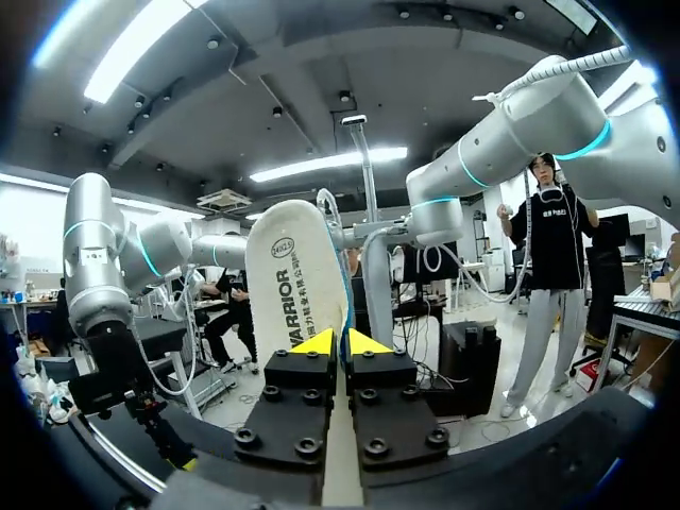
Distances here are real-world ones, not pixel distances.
The vector from the spot at 197,133 to the spot at 403,117 has a length of 11.4 ft.
The spot at 164,329 and the spot at 406,389 sit about 4.9 ft from each other.
The spot at 403,117 appears at a camera distance of 10.6 ft.
The spot at 197,133 and the spot at 406,389 differ in depth, and the closer of them is the spot at 406,389.
